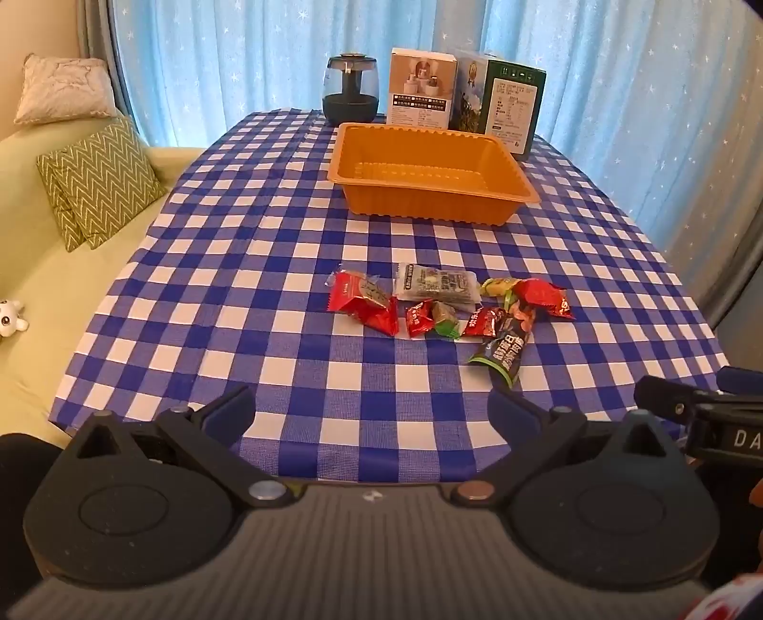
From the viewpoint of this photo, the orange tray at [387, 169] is 560 millimeters away.
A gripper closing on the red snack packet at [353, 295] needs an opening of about 36 millimeters.
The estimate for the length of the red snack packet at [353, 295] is 64 millimeters.
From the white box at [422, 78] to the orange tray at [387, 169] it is 253 millimeters.
